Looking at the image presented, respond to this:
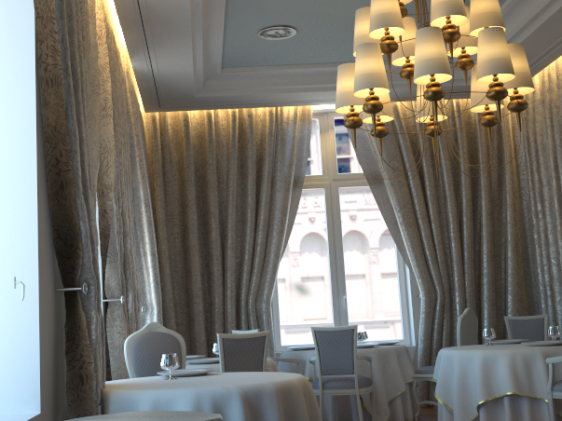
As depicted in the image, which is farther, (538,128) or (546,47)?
(538,128)

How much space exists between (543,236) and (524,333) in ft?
5.15

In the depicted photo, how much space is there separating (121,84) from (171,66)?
46.0 inches

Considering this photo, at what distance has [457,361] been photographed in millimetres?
7942

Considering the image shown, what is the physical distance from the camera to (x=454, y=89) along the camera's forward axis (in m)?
11.0

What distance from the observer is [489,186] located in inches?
446

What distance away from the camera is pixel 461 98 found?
1145 cm

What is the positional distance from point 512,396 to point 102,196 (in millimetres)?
4044

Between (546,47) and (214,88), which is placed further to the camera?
(214,88)

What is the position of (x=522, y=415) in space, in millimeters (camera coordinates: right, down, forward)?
(2144, 1831, 7603)

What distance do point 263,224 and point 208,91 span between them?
188 cm

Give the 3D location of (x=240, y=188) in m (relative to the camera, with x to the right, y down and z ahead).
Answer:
(-0.55, -0.30, 11.19)

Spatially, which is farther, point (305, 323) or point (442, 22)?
point (305, 323)

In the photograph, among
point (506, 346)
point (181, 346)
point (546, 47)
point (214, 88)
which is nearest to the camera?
point (181, 346)

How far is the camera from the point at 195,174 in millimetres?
11225

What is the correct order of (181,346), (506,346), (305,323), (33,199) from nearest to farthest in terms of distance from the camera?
(33,199) → (181,346) → (506,346) → (305,323)

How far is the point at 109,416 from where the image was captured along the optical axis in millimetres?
4051

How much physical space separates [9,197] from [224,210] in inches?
266

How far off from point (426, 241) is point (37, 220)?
7.38m

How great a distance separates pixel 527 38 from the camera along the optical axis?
29.9 ft

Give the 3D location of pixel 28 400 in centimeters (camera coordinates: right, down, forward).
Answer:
(-134, 101, 433)

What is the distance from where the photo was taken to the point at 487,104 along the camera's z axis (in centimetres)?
668

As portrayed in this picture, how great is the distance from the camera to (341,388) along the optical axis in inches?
335
